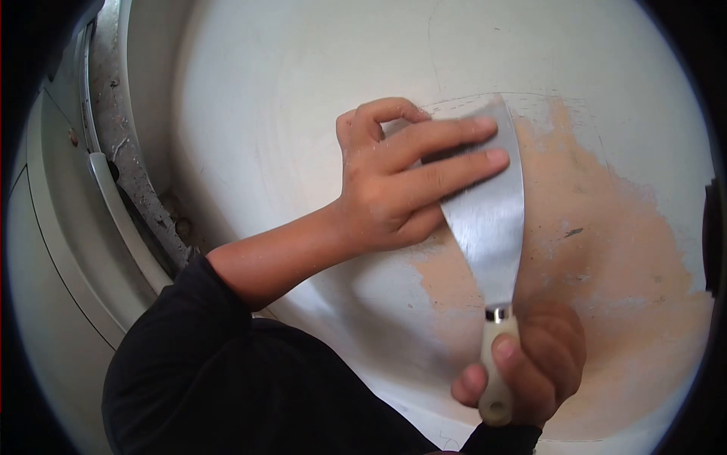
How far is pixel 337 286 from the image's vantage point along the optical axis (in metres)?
0.43

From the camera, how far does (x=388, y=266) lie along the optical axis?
0.30 m

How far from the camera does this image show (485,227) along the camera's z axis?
0.12m

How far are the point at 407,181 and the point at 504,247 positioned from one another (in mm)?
69

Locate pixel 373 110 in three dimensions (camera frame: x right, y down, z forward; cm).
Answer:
(0.5, -8.1, 13.5)

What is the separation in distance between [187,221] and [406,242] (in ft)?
4.64

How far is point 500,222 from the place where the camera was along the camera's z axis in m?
0.12

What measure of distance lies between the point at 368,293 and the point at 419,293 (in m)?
0.10

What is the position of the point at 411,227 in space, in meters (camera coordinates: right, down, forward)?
(0.032, -0.007, 0.161)

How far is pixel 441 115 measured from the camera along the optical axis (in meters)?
0.14

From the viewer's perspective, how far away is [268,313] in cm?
119.8

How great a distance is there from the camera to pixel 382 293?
0.35 metres

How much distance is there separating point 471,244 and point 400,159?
0.07 meters

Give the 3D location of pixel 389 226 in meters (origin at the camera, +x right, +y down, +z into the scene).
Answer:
(0.017, -0.007, 0.158)

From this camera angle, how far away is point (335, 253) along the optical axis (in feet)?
0.69

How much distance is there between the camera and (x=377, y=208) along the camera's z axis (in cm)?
14.3
